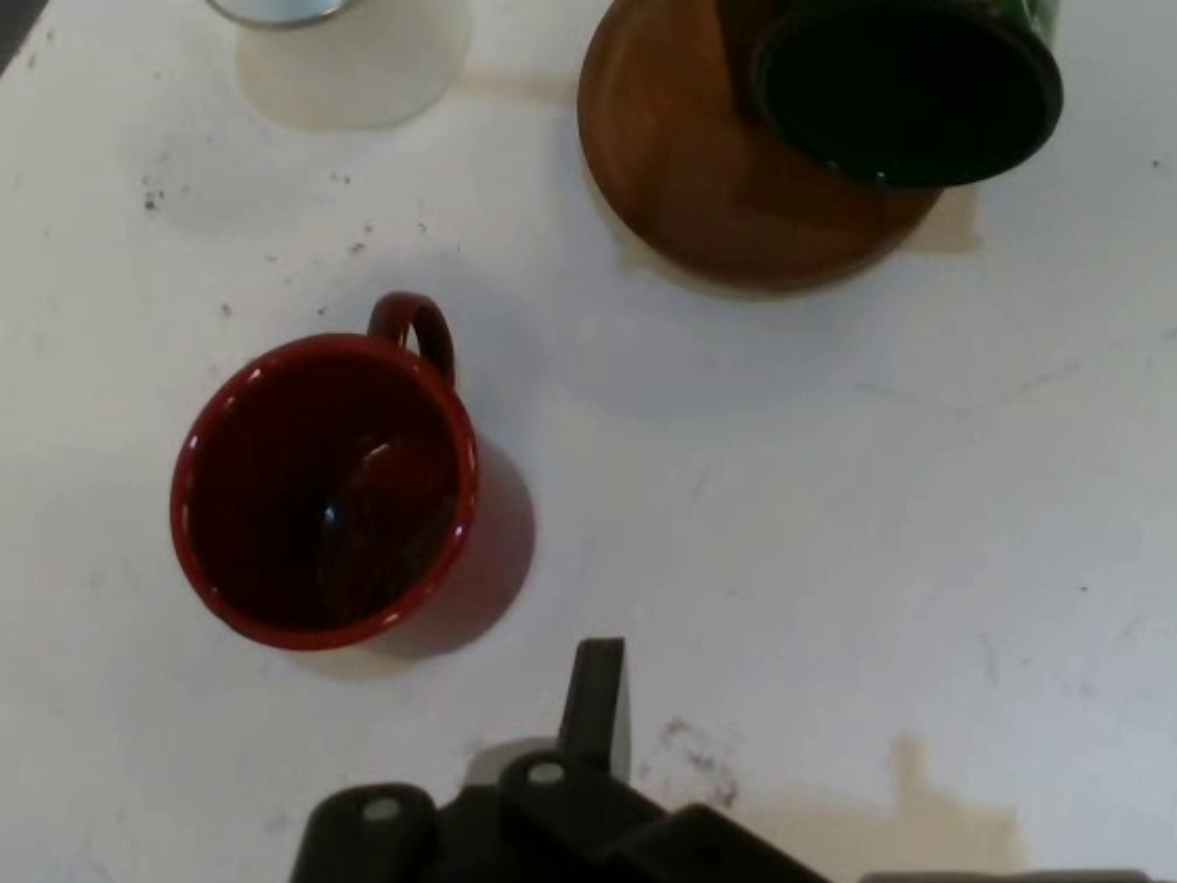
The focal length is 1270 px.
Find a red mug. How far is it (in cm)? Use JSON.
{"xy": [326, 493], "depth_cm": 48.0}
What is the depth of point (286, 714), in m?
0.465
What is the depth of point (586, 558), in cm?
46.1
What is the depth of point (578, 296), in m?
0.491
